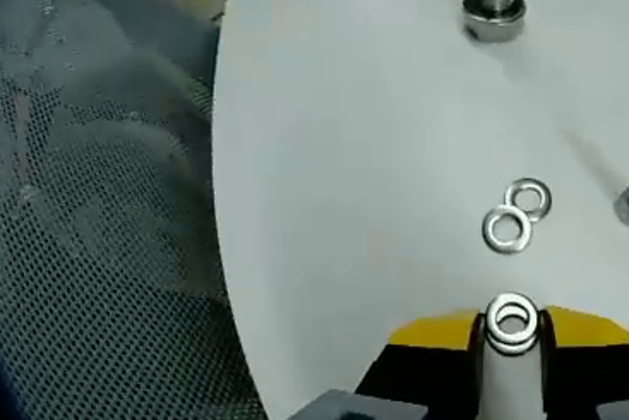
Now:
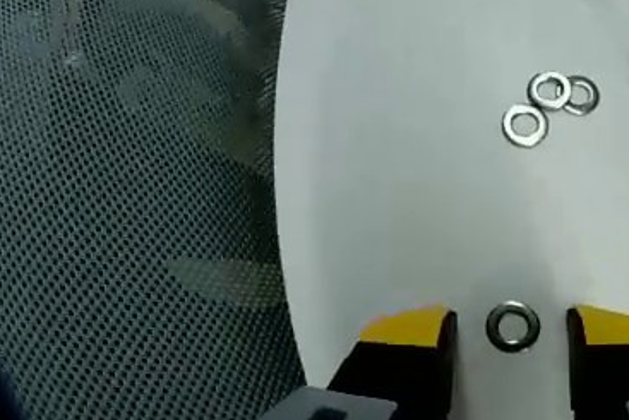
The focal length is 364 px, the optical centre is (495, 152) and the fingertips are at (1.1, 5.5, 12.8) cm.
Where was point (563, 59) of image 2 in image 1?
[504, 160]
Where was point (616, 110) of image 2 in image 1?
[576, 204]
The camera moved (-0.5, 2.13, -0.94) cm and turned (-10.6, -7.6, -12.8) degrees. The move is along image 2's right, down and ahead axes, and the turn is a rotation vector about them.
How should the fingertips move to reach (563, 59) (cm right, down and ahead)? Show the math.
Match in image 1: (504, 160)
Lens distortion: too large to triangulate
Estimated depth ≈ 16.6 cm
Right of the camera ≈ 3.2 cm
Down from the camera ≈ -4.4 cm
From the fingertips = (right, down, depth) - fingertips = (3.2, -4.4, 16.6) - (1.1, 5.5, 12.8) = (2.1, -9.9, 3.8) cm
If I closed now, would that point be between the fingertips? no
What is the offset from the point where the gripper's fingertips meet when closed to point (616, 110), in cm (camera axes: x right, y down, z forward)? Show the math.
Match in image 1: (576, 204)
Lens distortion: small
Without the rotation = (576, 204) rotated by (10.6, 7.6, 12.8) degrees = (620, 160)
Shift in y = 160 - 110 = 50 px
Pixels from centre = 160 - 152 = 8 px
Depth = (focal length × move down - pixels from centre × move ahead) / shift = (364 × 2.13 - 8 × (-0.94)) / 50 = (775.32 - (-7.52)) / 50 = 782.84 / 50 = 15.7 cm
Right of the camera ≈ 5.4 cm
Down from the camera ≈ -1.9 cm
From the fingertips = (right, down, depth) - fingertips = (5.4, -1.9, 15.7) - (1.1, 5.5, 12.8) = (4.3, -7.4, 2.9) cm
If I closed now, would that point be between the fingertips? no
